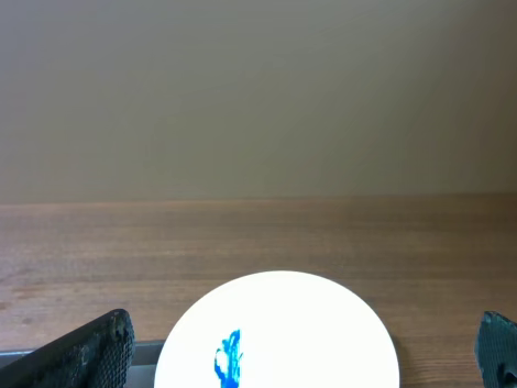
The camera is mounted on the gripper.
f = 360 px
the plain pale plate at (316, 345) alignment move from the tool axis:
right: 0 in and down: 7 in
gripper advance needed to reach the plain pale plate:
6 in
